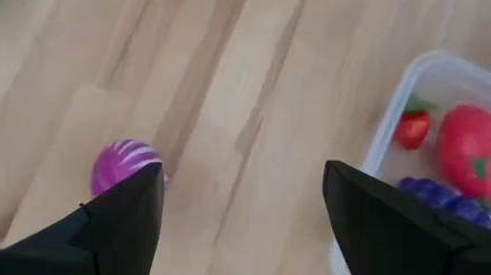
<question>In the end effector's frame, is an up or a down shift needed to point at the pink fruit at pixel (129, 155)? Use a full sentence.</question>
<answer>In gripper coordinates, pointing straight at the pink fruit at pixel (129, 155) requires the gripper to move down.</answer>
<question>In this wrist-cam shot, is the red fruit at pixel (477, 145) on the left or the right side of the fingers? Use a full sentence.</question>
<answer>Measured against the claw, the red fruit at pixel (477, 145) lies right.</answer>
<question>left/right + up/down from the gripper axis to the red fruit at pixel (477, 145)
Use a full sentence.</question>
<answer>In the gripper's frame, pointing the fingers straight at the red fruit at pixel (477, 145) calls for a shift of 17 cm right and 5 cm down.</answer>
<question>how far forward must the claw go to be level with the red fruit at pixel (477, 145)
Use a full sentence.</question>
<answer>Along where the gripper points, the separation between its tips and the red fruit at pixel (477, 145) is 13 cm.</answer>
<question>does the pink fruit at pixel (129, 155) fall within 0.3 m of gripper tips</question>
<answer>Yes</answer>
